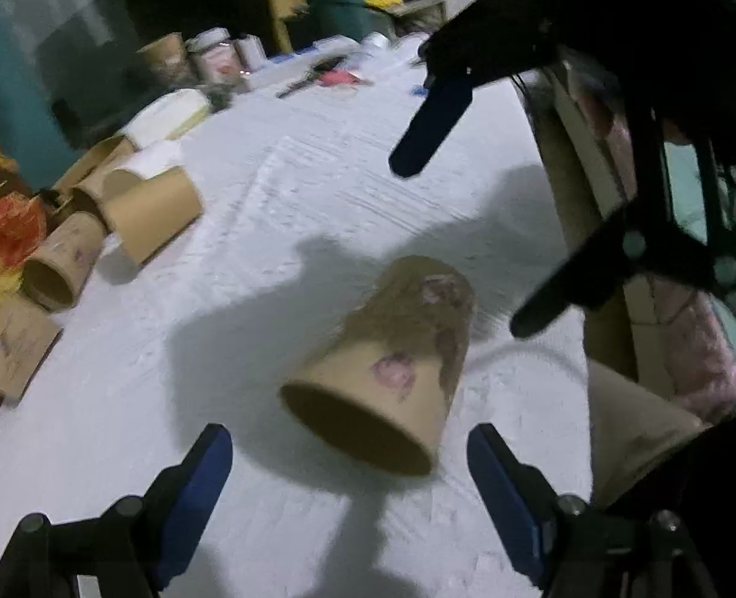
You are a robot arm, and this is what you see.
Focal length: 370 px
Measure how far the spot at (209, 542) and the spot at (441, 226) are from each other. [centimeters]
I get 25 centimeters.

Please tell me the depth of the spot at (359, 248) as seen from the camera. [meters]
Close to 0.26 meters.

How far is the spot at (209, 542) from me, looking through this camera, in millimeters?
Approximately 151 millimeters.

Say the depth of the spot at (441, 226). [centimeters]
About 26 centimeters.

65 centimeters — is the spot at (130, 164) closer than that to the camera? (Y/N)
Y

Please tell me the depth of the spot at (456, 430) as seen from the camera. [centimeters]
I'd say 17 centimeters.

